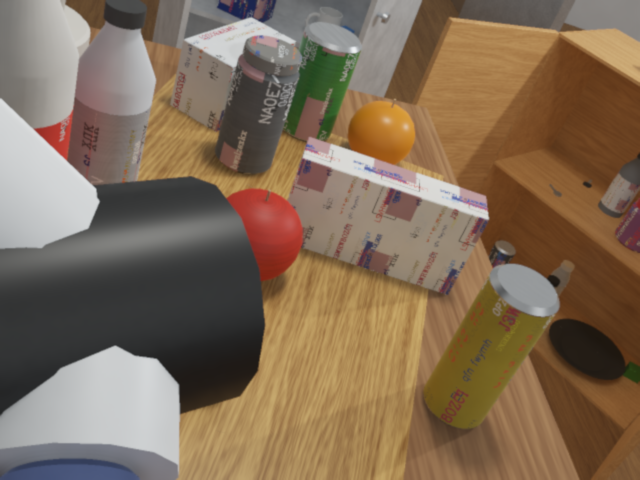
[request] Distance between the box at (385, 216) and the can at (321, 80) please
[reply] 214 millimetres
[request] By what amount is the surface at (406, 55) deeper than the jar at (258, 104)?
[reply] 2266 millimetres
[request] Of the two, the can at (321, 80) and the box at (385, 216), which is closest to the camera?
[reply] The box
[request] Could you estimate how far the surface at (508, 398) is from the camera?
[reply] 631 millimetres
